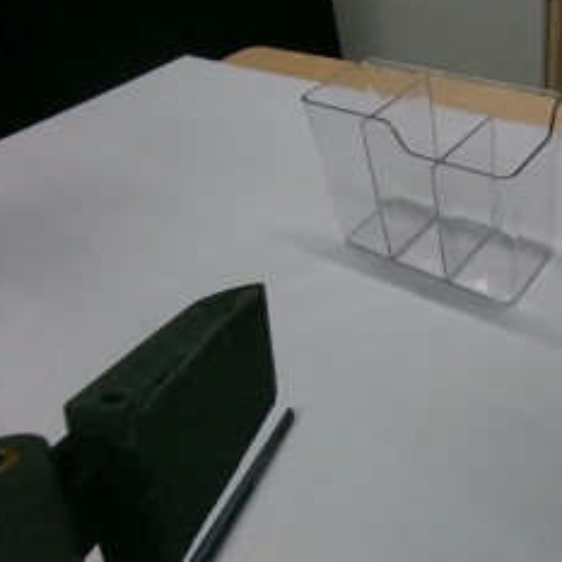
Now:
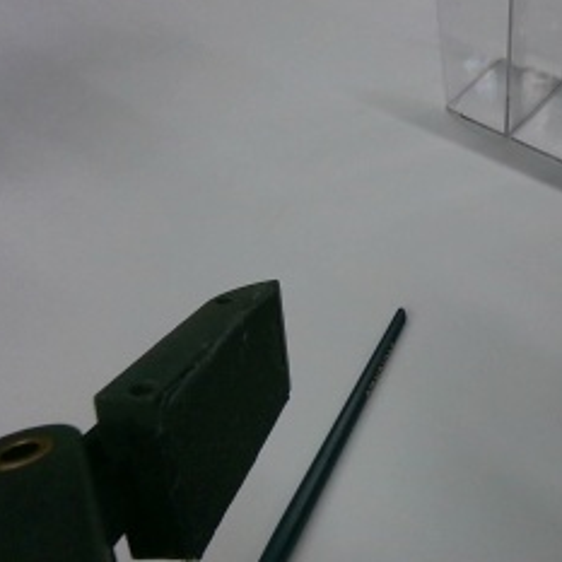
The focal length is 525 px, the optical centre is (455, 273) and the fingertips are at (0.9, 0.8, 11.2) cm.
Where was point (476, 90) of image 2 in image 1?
[369, 225]
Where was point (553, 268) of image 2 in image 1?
[421, 366]
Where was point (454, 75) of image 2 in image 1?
[349, 215]
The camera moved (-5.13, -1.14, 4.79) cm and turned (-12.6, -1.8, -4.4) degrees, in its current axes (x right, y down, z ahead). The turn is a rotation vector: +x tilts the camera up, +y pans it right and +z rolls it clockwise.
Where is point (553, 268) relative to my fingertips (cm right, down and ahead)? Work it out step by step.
Same point in image 1: (421, 366)
Lens distortion: small
With the camera's turn undone = (421, 366) rotated by (12.6, 1.8, 4.4) degrees = (435, 247)
Disparity in x = 435 - 553 = -118 px
Pixels from centre = 435 - 455 = -20 px
Depth = (focal length × move right - pixels from centre × move ahead) / disparity = (525 × (-5.13) - (-20) × 4.79) / (-118) = (-2693.25 - (-95.8)) / (-118) = -2597.45 / (-118) = 22.0 cm
Right of the camera = (x - centre x) × depth / focal length = (553 - 455) × 22.0 / 525 = 4.1 cm
Down from the camera = (y - centre y) × depth / focal length = (268 - 273) × 22.0 / 525 = -0.2 cm
From the fingertips = (right, down, depth) - fingertips = (4.1, -0.2, 22.0) - (0.9, 0.8, 11.2) = (3.2, -1.0, 10.8) cm
Would the fingertips close on that exact spot? no
